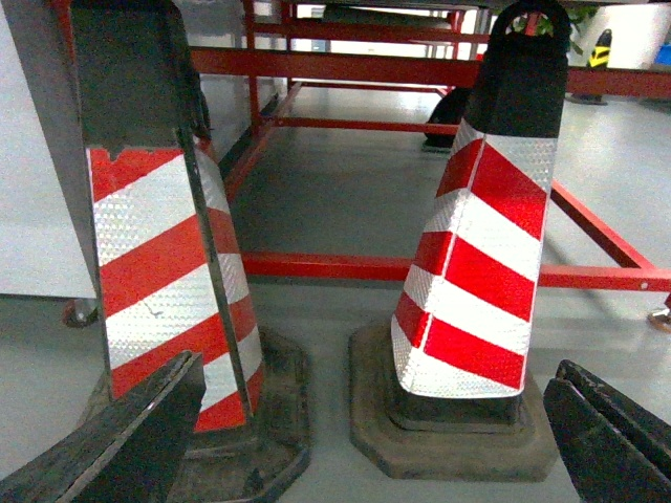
<question>Tell me the distance from the camera to point x=515, y=307. Answer in meters.</question>
<answer>0.622</answer>
<question>please estimate depth for point x=43, y=153
Answer in meters.</question>
<answer>0.727</answer>
<question>Estimate how far point x=148, y=114 lies from point x=323, y=463 in the physical scene. Answer in meters.</question>
<answer>0.568</answer>
